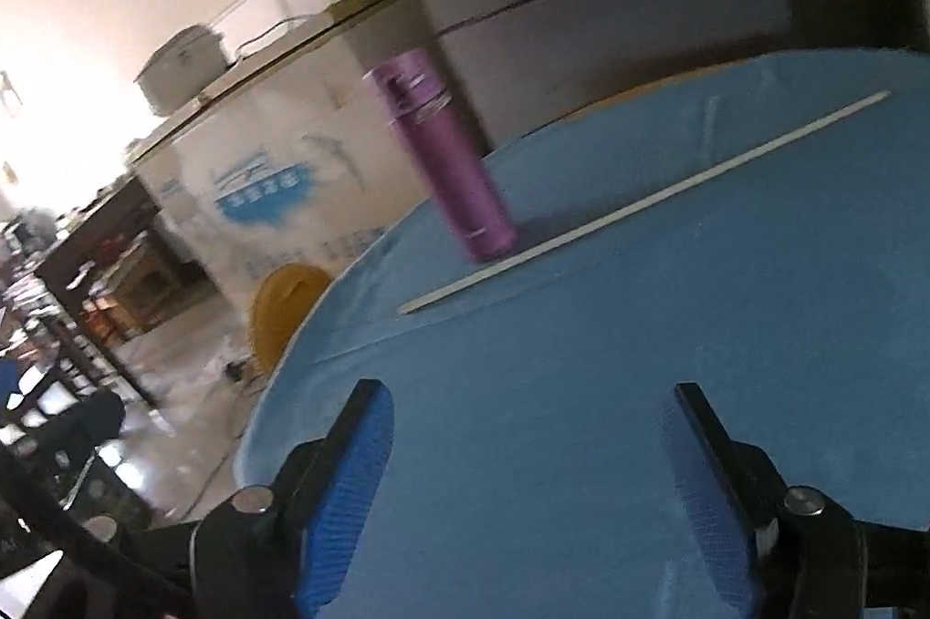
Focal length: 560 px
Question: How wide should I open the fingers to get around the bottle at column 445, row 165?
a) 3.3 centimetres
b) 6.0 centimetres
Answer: b) 6.0 centimetres

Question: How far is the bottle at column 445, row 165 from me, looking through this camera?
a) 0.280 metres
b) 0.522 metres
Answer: b) 0.522 metres

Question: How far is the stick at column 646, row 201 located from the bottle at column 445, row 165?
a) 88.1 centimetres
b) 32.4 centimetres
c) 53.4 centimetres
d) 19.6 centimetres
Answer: d) 19.6 centimetres

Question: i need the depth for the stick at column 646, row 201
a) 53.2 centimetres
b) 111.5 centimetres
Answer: a) 53.2 centimetres

